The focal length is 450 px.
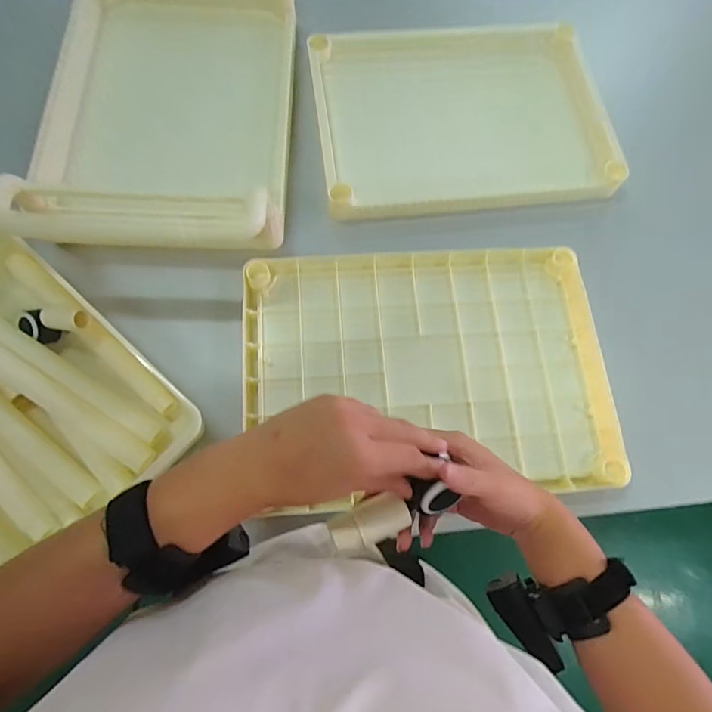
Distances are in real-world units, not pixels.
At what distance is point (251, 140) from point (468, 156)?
1.136 ft

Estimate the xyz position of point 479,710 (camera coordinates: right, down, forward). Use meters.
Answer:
(0.050, 0.144, 0.182)

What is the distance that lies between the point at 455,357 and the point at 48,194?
57.3 centimetres

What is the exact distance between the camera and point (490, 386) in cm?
59.3

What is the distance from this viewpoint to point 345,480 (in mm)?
276

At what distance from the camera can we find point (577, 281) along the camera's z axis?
24.71 inches

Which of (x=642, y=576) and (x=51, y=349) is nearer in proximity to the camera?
(x=51, y=349)

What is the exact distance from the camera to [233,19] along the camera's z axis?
0.672 meters

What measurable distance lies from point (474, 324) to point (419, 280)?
0.098 m

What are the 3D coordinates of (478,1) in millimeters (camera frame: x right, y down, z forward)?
(234, -680, 858)

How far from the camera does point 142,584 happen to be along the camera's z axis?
0.915ft

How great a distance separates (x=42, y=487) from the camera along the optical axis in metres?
0.535

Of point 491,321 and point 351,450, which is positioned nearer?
point 351,450

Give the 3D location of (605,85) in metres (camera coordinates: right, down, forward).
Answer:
(0.445, -0.484, 0.799)

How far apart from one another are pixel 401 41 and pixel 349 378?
618 mm

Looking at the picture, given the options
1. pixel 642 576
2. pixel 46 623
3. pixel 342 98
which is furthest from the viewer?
pixel 642 576

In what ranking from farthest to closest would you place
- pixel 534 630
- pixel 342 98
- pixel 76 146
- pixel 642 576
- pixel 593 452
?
pixel 642 576
pixel 342 98
pixel 76 146
pixel 593 452
pixel 534 630

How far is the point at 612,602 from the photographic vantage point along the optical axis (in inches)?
12.19

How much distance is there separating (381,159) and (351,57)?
0.657 feet

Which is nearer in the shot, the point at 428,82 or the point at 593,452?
the point at 593,452

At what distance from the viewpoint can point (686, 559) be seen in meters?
1.257

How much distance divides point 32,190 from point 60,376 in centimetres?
23.5

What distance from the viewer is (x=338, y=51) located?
0.746 m
